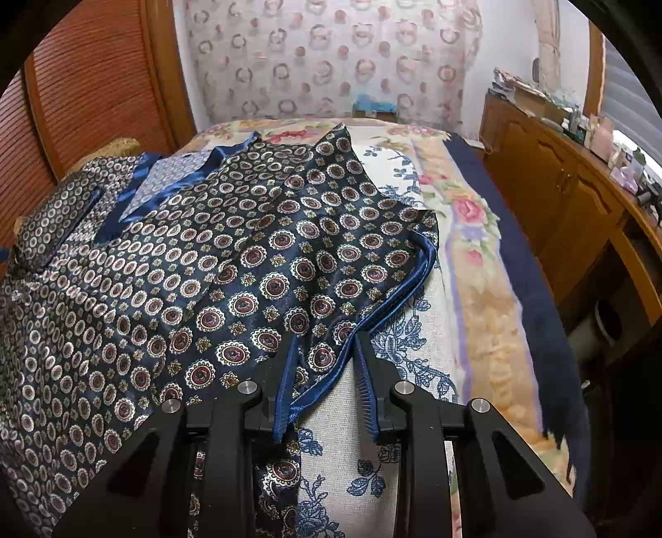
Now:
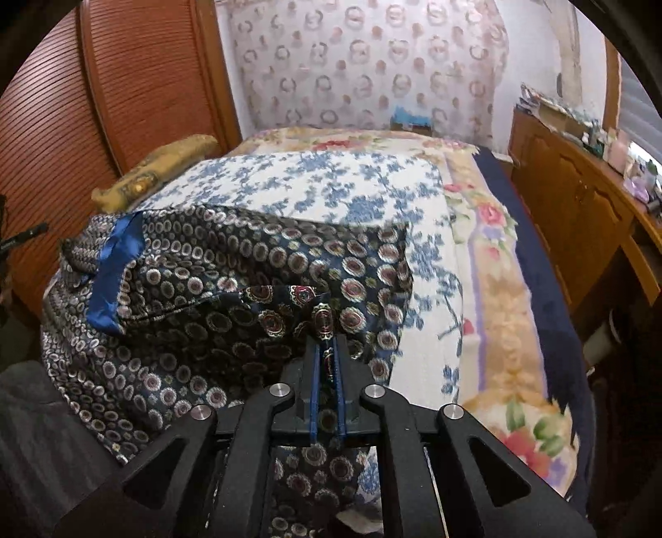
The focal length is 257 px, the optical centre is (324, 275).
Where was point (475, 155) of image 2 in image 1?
[446, 142]
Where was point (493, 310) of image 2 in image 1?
[478, 332]
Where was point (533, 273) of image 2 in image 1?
[521, 279]
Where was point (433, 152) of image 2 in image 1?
[400, 139]
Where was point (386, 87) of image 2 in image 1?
[348, 73]
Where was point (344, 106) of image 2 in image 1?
[303, 95]
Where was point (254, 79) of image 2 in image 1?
[209, 71]
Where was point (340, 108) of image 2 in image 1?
[299, 96]
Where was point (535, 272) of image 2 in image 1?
[523, 278]
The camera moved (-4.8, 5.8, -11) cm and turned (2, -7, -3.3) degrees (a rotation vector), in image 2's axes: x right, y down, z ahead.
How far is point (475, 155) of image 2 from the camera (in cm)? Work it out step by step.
Match in image 1: (446, 142)
Lens distortion: too large to triangulate
Depth by eye ≈ 103.9 cm
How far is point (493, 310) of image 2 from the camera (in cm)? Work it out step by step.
Match in image 1: (478, 332)
Lens distortion: too large to triangulate
Depth by eye ≈ 46.2 cm
